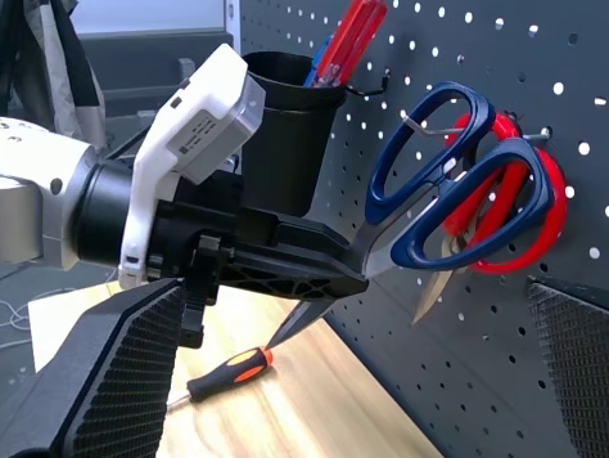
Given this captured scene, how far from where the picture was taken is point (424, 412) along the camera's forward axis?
1.412 ft

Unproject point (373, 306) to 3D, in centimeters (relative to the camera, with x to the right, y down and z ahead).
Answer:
(6.7, 7.5, 48.9)

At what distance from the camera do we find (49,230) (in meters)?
0.220

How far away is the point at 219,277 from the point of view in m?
0.230

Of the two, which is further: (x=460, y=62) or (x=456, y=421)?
(x=456, y=421)

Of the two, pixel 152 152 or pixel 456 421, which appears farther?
pixel 456 421

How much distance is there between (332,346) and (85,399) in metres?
0.472

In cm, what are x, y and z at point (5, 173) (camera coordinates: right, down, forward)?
(-12.3, -2.3, 20.8)

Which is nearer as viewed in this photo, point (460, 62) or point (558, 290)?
point (558, 290)

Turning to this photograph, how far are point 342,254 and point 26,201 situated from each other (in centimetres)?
15.3

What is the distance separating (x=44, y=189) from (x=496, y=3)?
9.77 inches

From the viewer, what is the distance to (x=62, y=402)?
0.062 meters

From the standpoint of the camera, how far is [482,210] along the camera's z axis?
29.0 centimetres

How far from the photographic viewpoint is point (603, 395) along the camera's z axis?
8.0cm

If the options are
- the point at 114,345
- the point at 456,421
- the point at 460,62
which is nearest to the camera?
the point at 114,345

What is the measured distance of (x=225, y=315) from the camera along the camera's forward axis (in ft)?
1.850

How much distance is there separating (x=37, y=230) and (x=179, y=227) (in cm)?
6.2

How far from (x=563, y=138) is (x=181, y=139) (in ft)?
0.612

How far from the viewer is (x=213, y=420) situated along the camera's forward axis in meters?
0.437

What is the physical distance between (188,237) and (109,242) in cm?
3.7

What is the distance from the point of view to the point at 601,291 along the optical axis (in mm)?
87

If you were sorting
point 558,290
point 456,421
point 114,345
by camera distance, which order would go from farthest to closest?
1. point 456,421
2. point 558,290
3. point 114,345

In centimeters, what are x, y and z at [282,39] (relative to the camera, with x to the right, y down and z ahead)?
(-2.4, -20.0, 54.0)
